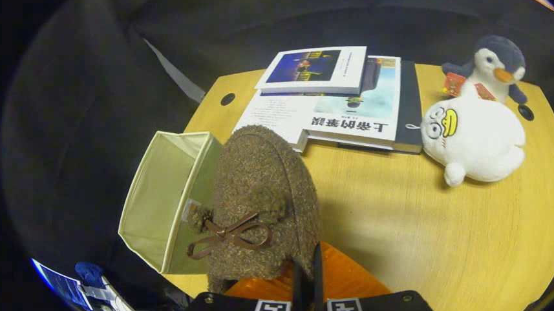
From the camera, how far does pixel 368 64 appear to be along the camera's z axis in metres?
0.405

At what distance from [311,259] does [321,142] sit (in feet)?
1.150

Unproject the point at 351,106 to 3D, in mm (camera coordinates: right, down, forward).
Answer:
(134, -105, 365)

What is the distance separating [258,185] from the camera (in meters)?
0.128

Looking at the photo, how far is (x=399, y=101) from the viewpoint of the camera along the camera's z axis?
1.178 feet

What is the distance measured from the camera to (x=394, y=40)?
0.437 metres

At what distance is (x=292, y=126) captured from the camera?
0.399 m

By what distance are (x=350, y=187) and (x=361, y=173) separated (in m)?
0.037

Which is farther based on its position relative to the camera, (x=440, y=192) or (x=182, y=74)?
(x=182, y=74)

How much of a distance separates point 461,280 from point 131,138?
1.223 m

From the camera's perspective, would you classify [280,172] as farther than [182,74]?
No

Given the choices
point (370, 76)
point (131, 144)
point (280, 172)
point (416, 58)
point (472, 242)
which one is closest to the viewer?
point (280, 172)

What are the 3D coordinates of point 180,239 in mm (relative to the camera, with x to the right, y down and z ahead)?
(-152, 142, 274)

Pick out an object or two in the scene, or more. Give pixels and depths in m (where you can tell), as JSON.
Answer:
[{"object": "small brown bow", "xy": [229, 235], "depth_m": 0.117}, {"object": "storage box", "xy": [163, 198], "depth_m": 0.454}, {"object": "brown fuzzy shoe", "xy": [263, 204], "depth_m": 0.118}, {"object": "plush penguin", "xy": [492, 69]}, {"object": "round wooden table", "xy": [431, 230], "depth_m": 0.261}, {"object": "white plush duck", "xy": [473, 137], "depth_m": 0.206}]

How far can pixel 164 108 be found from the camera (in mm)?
944

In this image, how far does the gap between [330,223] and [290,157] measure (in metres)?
0.260

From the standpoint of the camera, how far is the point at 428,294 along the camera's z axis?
7.85 inches

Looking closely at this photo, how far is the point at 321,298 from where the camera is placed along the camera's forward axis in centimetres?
6.9
